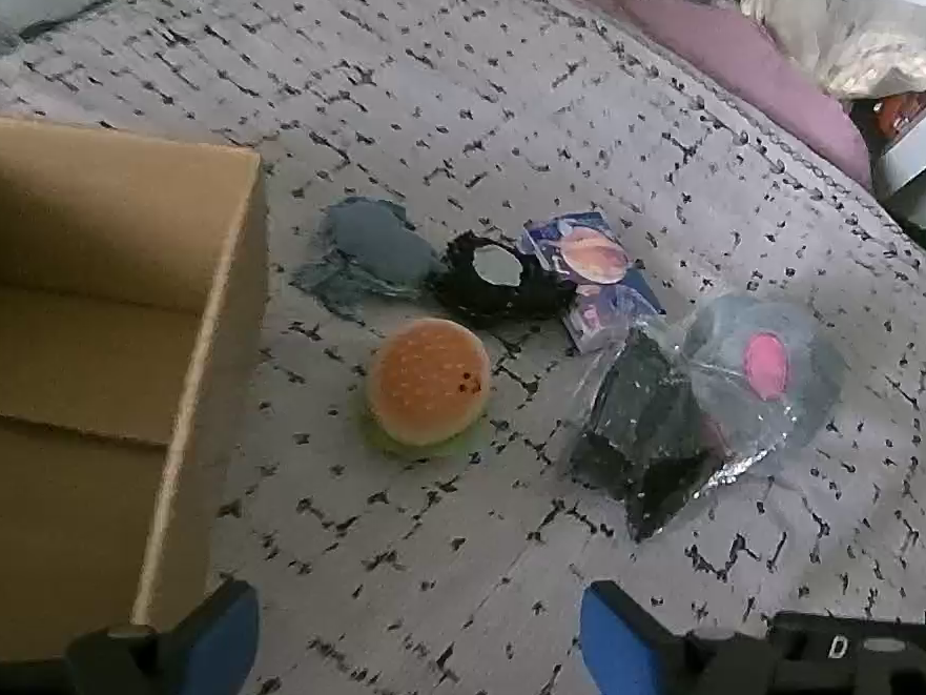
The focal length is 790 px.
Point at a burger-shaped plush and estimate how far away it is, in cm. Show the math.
Position in the image: (428, 379)
Edges: (369, 370), (484, 405)
Apparent size = sqrt((484 - 369)**2 + (405 - 370)**2) = 120 px
True size ~ 4.8 cm
Depth = focal length * true size / apparent size = 790 * 4.8 / 120 = 31.6 cm
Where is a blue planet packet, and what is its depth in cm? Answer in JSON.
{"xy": [579, 246], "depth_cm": 38.3}
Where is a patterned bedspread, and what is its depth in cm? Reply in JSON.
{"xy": [398, 56], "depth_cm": 46.4}
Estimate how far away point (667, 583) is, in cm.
30.8
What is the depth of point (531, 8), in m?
0.526
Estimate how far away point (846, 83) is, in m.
0.649
